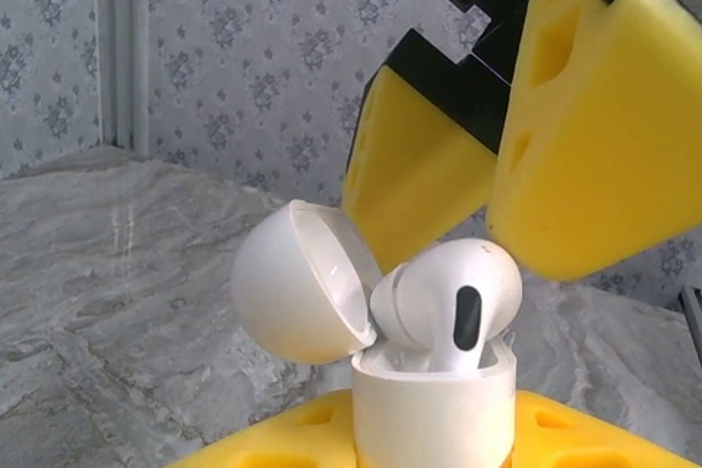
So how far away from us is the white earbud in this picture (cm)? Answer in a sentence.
From the lens, the white earbud is about 6.9 cm away.
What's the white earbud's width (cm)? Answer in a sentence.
To grasp the white earbud, the gripper must open about 1.5 cm.
